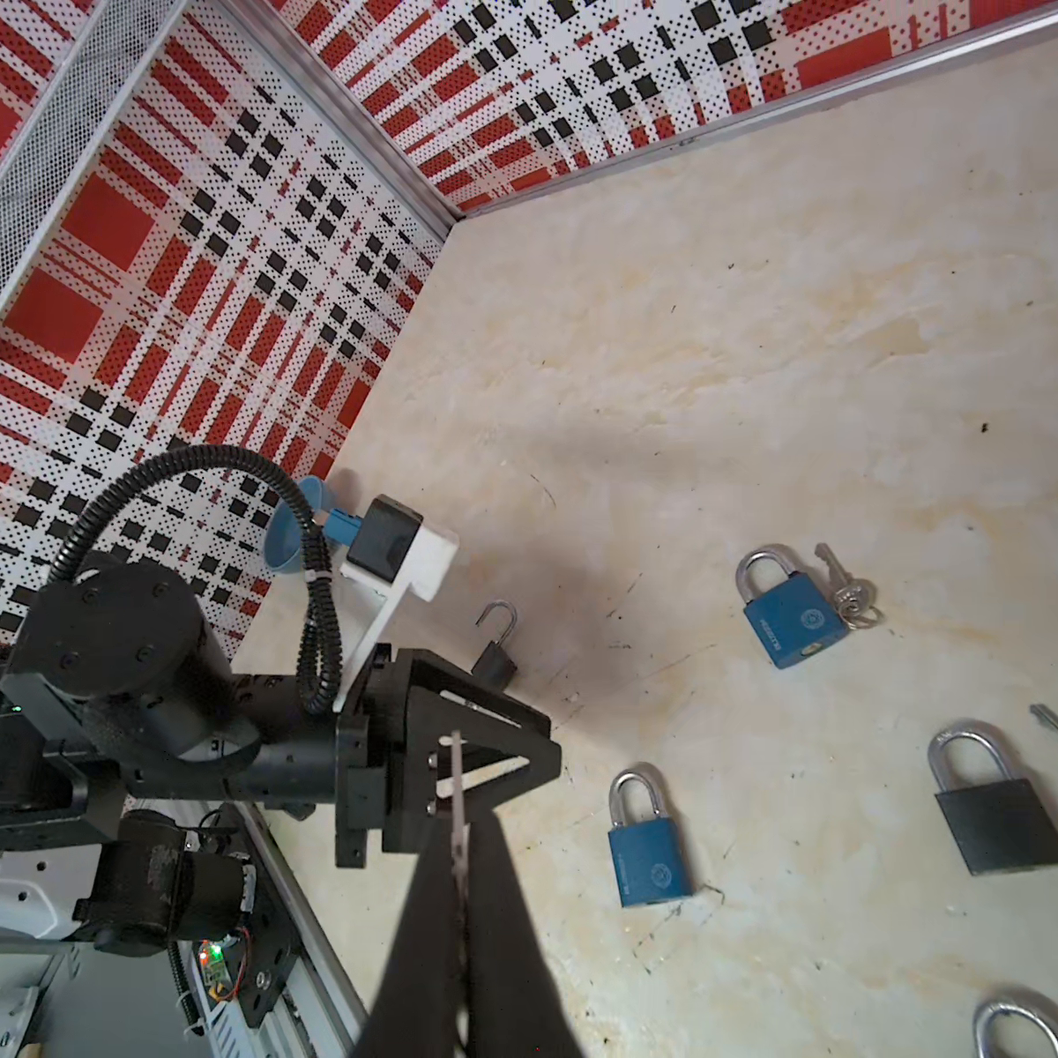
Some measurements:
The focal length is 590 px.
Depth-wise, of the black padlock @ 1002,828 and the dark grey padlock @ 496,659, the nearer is the black padlock.
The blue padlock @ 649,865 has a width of 3.6 cm.
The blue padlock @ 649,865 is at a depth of 30.7 cm.
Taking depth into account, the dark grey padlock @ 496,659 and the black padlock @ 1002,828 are 27.8 cm apart.
